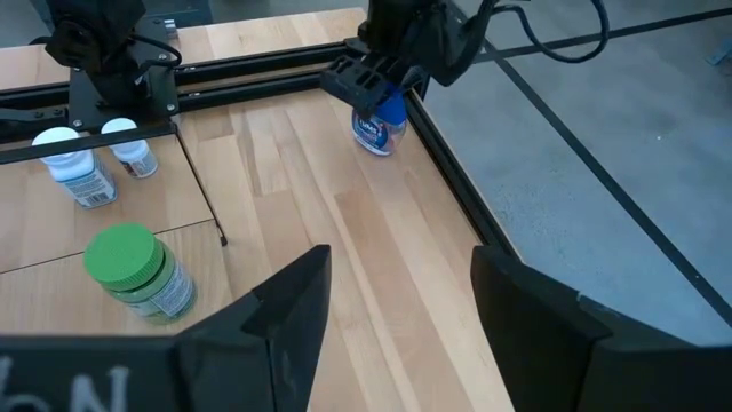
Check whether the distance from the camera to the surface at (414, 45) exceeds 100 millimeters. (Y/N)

Y

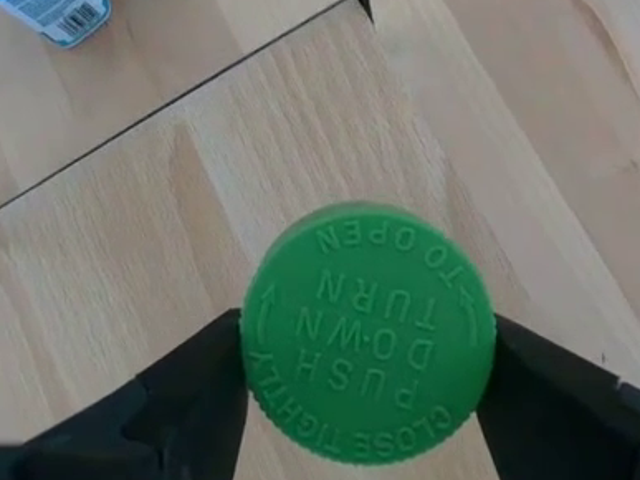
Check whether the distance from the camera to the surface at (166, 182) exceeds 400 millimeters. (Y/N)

N

